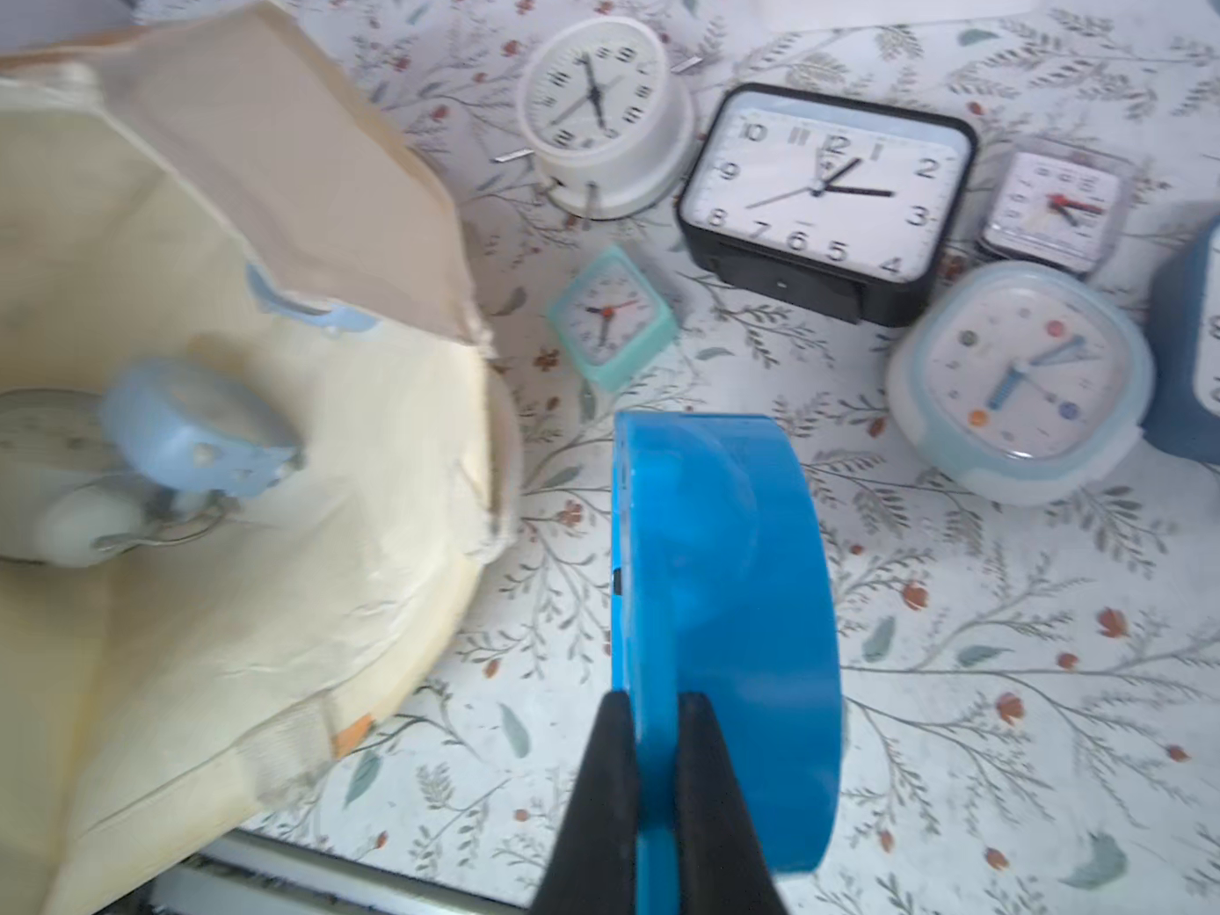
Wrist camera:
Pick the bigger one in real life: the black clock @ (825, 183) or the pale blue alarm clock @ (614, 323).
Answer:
The black clock
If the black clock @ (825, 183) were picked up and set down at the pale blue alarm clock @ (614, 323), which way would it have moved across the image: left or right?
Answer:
Left
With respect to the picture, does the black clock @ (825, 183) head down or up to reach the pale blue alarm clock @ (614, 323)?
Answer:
Down
